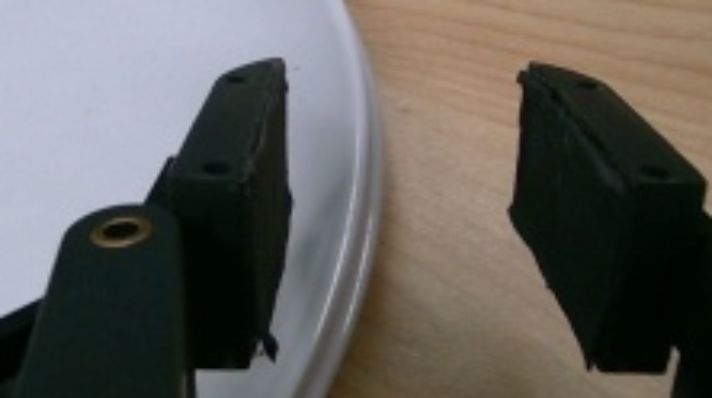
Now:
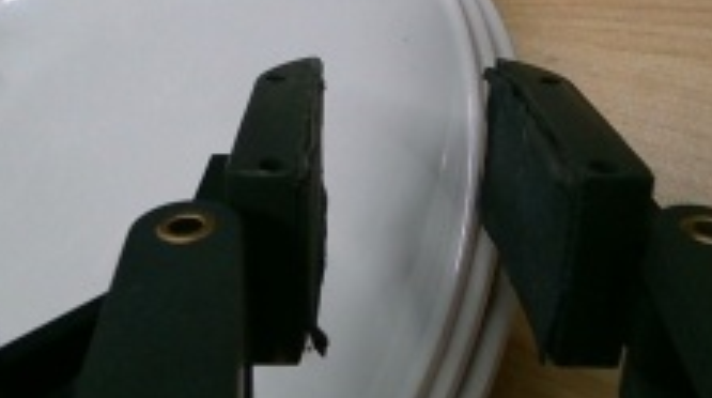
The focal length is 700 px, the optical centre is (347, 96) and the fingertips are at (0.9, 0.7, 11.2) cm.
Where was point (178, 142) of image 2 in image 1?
[28, 128]
